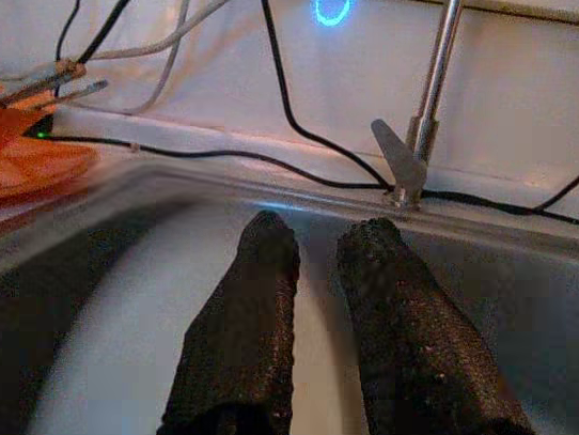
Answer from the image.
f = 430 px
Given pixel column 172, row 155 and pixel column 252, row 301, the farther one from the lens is pixel column 172, row 155.
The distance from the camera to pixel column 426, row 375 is 60mm.
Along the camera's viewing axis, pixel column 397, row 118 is 449mm out.
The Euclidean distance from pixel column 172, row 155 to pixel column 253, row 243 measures 412mm.
